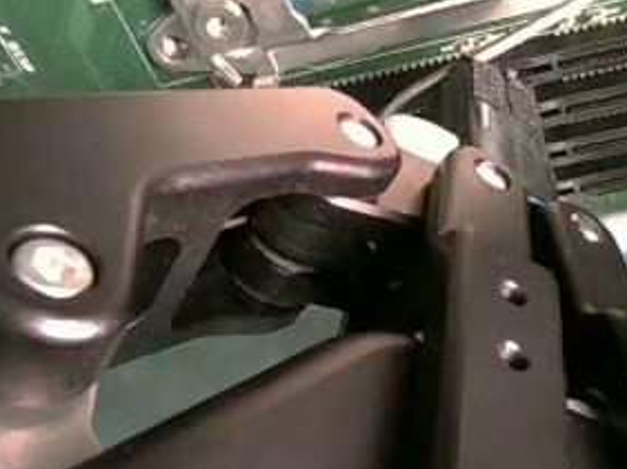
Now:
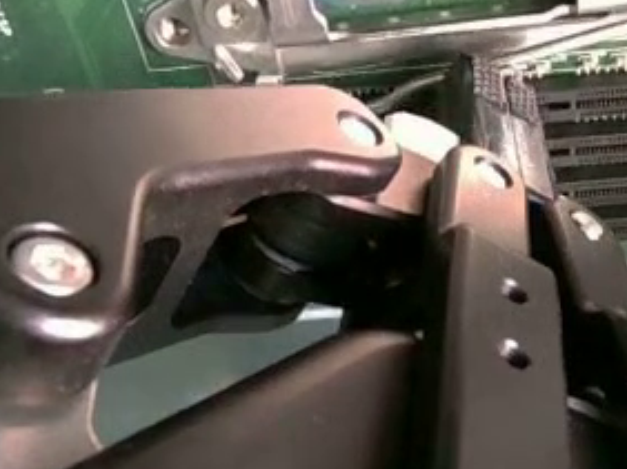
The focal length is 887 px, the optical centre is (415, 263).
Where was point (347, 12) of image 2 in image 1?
[328, 7]
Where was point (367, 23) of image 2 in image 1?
[347, 15]
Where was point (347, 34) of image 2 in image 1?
[328, 28]
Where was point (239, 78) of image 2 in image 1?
[237, 83]
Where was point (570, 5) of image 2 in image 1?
out of view
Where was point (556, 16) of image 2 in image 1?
out of view
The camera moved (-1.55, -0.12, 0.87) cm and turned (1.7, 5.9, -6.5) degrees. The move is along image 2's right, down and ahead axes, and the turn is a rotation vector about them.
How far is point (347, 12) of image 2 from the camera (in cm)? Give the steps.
Same point in image 1: (328, 7)
Lens distortion: small
With the camera's turn undone = (328, 7) rotated by (-1.7, -5.9, 6.5) degrees = (264, 19)
Parallax in x = 264 − 347 = -83 px
Pixels from centre = 264 − 415 = -151 px
Depth = (focal length × move right − pixels from centre × move ahead) ÷ parallax = (887 × (-1.55) − (-151) × 0.87) ÷ (-83) = (-1374.85 − (-131.37)) ÷ (-83) = -1243.48 ÷ (-83) = 15.0 cm
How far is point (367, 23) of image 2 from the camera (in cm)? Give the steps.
Same point in image 1: (347, 15)
Lens distortion: small
With the camera's turn undone = (347, 15) rotated by (-1.7, -5.9, 6.5) degrees = (283, 29)
Parallax in x = 283 − 367 = -84 px
Pixels from centre = 283 − 415 = -132 px
Depth = (focal length × move right − pixels from centre × move ahead) ÷ parallax = (887 × (-1.55) − (-132) × 0.87) ÷ (-84) = (-1374.85 − (-114.84)) ÷ (-84) = -1260.01 ÷ (-84) = 15.0 cm
